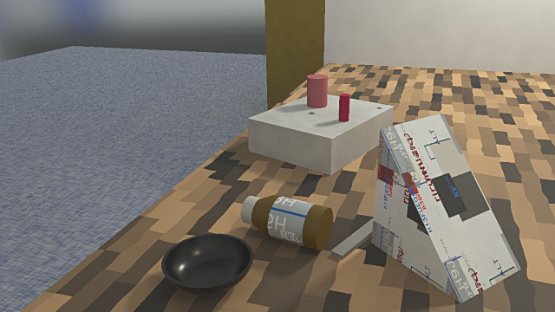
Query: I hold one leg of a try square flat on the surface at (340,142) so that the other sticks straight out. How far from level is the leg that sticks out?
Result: 0 deg
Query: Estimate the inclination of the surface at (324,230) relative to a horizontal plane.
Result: 90 deg
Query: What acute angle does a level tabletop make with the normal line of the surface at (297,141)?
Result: 0 deg
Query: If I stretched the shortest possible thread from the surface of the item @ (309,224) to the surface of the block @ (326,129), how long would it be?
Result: 14.1 centimetres
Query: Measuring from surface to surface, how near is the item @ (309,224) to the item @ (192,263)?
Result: 3.3 centimetres
